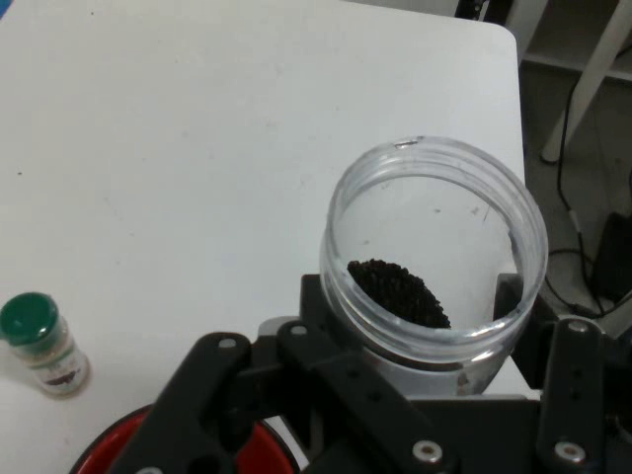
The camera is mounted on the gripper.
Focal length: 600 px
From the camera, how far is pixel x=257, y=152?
approximately 23.6 inches
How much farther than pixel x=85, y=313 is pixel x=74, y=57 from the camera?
approximately 6.3 inches
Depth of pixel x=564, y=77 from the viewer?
approximately 57.7 inches
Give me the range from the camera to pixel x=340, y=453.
approximately 4.1 inches
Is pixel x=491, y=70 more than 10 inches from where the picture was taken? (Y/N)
Y
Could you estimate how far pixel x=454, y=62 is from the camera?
approximately 27.2 inches
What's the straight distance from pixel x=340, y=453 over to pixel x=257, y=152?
approximately 20.2 inches
